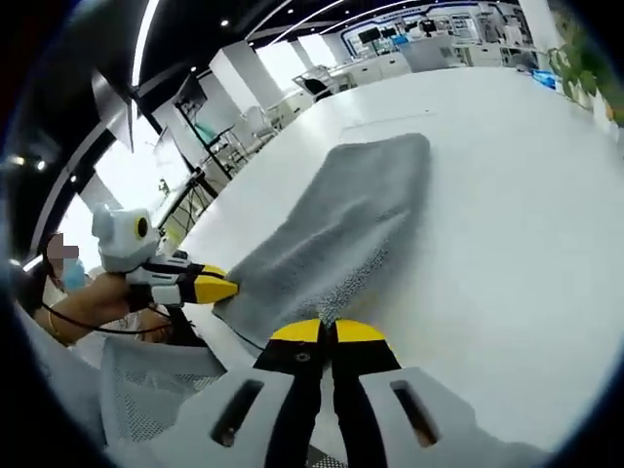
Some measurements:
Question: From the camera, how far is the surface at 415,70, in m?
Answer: 1.531 meters.

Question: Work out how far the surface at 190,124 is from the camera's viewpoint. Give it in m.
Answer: Estimated at 1.449 meters.

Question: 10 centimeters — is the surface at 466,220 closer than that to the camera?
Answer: No

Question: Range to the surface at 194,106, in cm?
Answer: 142.3 centimeters from the camera.

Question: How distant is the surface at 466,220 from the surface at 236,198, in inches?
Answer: About 22.3 inches apart.

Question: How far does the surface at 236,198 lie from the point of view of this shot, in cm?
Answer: Roughly 57.0 centimeters from the viewpoint.

